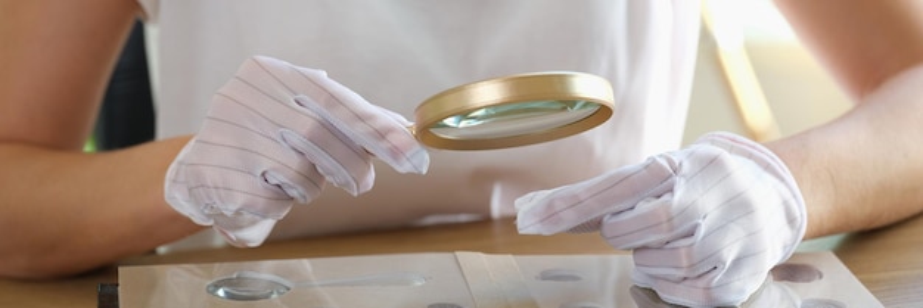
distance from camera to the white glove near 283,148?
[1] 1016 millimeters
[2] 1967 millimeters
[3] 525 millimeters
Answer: [1] 1016 millimeters
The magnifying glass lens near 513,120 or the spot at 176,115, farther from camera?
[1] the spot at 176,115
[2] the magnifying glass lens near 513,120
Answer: [1] the spot at 176,115
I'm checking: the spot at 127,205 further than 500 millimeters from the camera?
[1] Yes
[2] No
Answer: [1] Yes
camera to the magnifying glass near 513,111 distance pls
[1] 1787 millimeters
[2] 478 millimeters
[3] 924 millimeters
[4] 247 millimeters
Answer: [3] 924 millimeters
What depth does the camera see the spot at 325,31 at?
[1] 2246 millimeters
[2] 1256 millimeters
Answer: [2] 1256 millimeters
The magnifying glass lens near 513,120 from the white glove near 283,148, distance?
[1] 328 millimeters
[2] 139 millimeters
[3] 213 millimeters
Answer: [2] 139 millimeters
